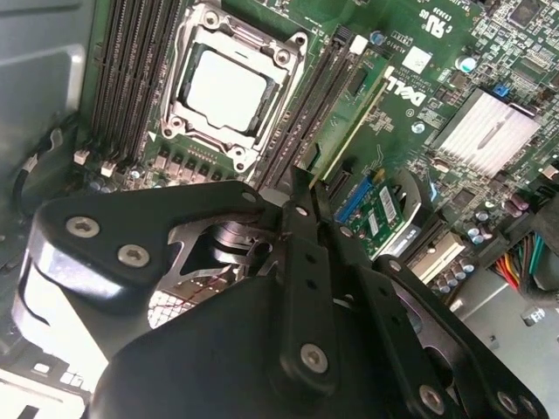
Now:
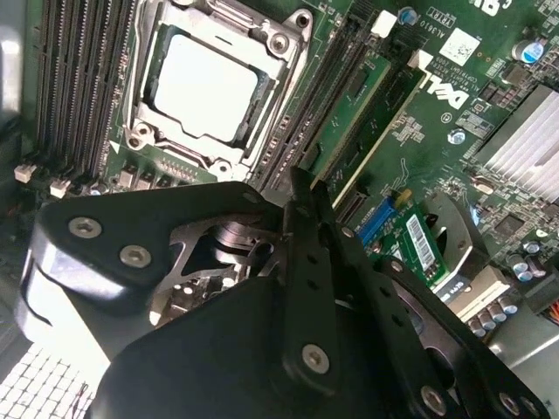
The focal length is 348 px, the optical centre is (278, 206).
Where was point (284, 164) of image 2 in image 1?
[286, 149]
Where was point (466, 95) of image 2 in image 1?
[424, 95]
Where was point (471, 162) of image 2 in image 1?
[430, 147]
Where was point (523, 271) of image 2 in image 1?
[476, 235]
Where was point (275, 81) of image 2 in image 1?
[279, 85]
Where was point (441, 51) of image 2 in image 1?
[403, 63]
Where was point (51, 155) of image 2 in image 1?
[101, 143]
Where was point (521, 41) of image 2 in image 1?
[460, 56]
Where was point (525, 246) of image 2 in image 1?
[477, 215]
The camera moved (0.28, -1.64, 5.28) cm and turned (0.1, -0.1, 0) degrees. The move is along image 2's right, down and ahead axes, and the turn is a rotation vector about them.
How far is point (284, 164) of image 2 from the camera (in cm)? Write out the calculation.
Same point in image 1: (286, 149)
Lens distortion: small
Without the rotation = (286, 149) rotated by (-0.1, 0.1, 0) degrees = (287, 150)
Shift in y = 150 - 164 = -14 px
Pixels from centre = 150 - 206 = -56 px
Depth = (focal length * move down - pixels from centre * move ahead) / shift = (348 * (-1.64) - (-56) * 5.28) / (-14) = (-570.72 - (-295.68)) / (-14) = -275.04 / (-14) = 19.6 cm
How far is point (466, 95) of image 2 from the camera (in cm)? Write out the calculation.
Same point in image 1: (424, 95)
Lens distortion: small
Without the rotation = (424, 95) rotated by (-0.1, 0.1, 0) degrees = (425, 96)
Shift in x = 425 - 466 = -41 px
Pixels from centre = 425 - 278 = 147 px
Depth = (focal length * move right - pixels from centre * move ahead) / shift = (348 * 0.28 - 147 * 5.28) / (-41) = (97.44 - 776.16) / (-41) = -678.72 / (-41) = 16.6 cm
